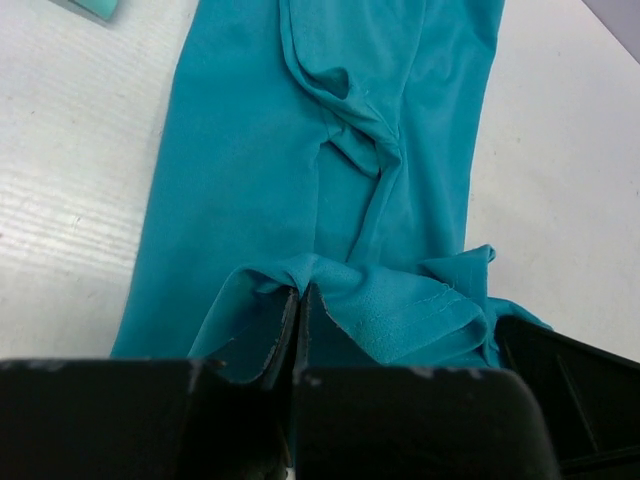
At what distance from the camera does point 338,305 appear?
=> about 171 millimeters
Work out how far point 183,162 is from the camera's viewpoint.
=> about 207 millimeters
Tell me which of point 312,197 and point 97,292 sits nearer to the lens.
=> point 97,292
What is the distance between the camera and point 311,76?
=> about 243 millimeters
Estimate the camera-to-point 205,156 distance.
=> about 212 millimeters
